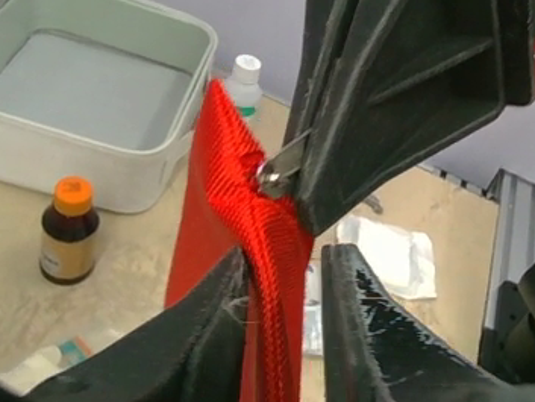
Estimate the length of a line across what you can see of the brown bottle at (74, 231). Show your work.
Actual size ≈ 4.0 cm
Edge pixels: (42, 230), (95, 232)
Size in the image = √((95 − 42)² + (232 − 230)²) = 53 px
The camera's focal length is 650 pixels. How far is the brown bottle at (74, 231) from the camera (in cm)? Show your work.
Depth = focal length × actual size ÷ size in the image = 650 × 4.0 ÷ 53 = 49.1 cm
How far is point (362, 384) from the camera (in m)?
0.072
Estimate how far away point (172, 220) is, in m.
0.644
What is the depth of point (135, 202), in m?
0.625
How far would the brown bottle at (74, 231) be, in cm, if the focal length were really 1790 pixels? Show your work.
Depth = focal length × actual size ÷ size in the image = 1790 × 4.0 ÷ 53 = 135.1 cm
